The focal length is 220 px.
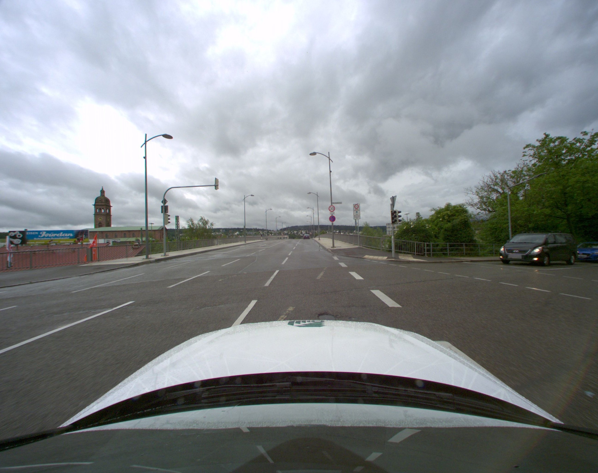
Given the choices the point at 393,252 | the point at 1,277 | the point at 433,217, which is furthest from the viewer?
the point at 433,217

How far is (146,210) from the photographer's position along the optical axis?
15433 mm

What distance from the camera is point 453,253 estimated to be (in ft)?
59.8

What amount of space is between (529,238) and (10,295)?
24.7m

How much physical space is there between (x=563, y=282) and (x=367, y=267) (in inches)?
254

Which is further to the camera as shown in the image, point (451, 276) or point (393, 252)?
point (393, 252)

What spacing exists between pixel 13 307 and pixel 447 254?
76.2 ft

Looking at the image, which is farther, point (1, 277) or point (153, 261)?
point (153, 261)

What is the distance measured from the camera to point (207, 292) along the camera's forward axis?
6291 mm

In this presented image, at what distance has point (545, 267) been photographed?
11.4m

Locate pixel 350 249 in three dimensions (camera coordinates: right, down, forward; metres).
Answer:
(3.82, 1.15, 18.23)

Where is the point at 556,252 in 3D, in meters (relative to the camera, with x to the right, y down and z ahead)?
(14.45, 1.00, 12.78)

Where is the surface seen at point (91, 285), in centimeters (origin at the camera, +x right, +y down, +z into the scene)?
(-774, 179, 817)

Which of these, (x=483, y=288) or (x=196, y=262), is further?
(x=196, y=262)

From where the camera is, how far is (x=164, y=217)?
17.7 m

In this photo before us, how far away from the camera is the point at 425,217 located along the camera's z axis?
2092cm

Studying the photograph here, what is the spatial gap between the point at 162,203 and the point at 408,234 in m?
19.5

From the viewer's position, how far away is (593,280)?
7865mm

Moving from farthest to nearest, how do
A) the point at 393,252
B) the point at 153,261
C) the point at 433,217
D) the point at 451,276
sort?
the point at 433,217 > the point at 393,252 > the point at 153,261 > the point at 451,276

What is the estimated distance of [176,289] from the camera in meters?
6.86

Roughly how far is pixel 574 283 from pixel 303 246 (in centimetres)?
2133

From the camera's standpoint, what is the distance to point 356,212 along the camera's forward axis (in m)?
20.2

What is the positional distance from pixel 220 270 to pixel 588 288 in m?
12.8
